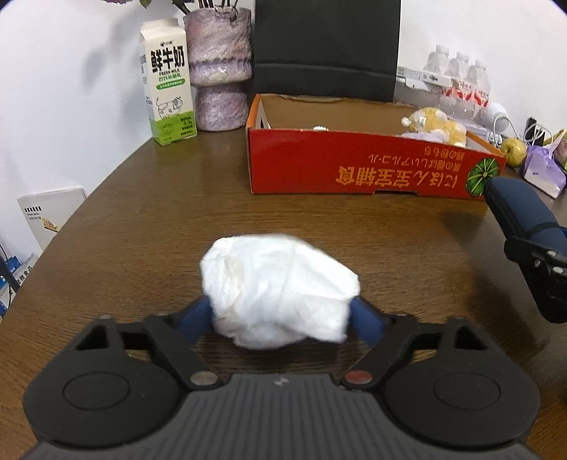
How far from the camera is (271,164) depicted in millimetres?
247

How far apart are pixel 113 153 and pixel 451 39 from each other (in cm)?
90.8

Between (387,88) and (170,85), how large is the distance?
0.38 m

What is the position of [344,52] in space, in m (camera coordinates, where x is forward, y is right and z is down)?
(0.365, 0.106, -0.317)

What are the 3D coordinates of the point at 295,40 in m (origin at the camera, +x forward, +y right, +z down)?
(0.356, 0.021, -0.331)

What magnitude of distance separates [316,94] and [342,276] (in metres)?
0.39

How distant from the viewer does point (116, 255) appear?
199 millimetres

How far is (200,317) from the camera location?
11.8 cm

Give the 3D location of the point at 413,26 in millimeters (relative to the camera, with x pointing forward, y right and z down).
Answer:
(393, 293, -469)

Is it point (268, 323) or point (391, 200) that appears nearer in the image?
point (268, 323)

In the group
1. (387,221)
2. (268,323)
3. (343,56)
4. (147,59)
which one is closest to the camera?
(268,323)

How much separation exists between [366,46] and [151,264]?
45.8 centimetres

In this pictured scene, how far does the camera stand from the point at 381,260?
198 millimetres

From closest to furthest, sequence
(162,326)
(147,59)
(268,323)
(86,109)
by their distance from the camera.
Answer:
(162,326) < (268,323) < (147,59) < (86,109)

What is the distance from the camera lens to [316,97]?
40.5 cm

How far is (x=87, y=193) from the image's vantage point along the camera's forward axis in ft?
2.14

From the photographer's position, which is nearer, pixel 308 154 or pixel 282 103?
pixel 308 154

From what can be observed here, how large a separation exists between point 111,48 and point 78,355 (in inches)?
27.06

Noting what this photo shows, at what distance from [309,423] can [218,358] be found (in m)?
0.11

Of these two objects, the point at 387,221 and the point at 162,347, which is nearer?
the point at 162,347

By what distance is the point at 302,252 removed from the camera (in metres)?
0.14

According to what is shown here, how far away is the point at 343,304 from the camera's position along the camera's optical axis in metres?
0.13

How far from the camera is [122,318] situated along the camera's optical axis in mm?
152
